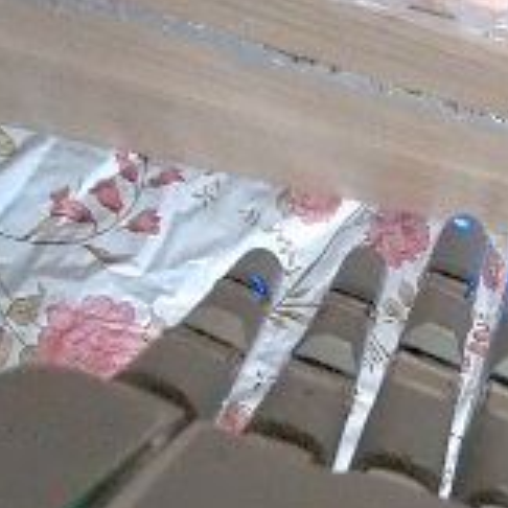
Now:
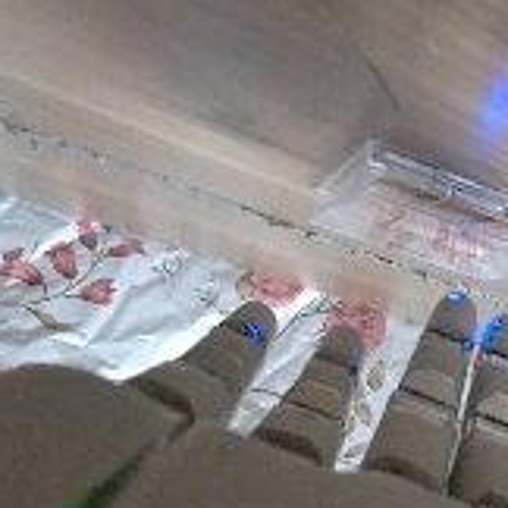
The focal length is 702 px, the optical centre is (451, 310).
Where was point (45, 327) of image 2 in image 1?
[101, 261]
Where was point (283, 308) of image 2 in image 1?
[323, 226]
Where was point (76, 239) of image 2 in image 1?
[117, 174]
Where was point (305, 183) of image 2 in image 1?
out of view
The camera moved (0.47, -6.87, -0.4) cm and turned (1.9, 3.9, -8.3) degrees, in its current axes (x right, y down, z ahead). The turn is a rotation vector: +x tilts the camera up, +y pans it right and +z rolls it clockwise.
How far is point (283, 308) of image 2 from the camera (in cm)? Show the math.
In image 1: (323, 226)
Lens distortion: small, but non-square pixels can throw off triangulation
Estimated depth ≈ 61.3 cm
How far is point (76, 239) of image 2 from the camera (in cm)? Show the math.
In image 1: (117, 174)
Lens distortion: small, but non-square pixels can throw off triangulation
Estimated depth ≈ 52.5 cm
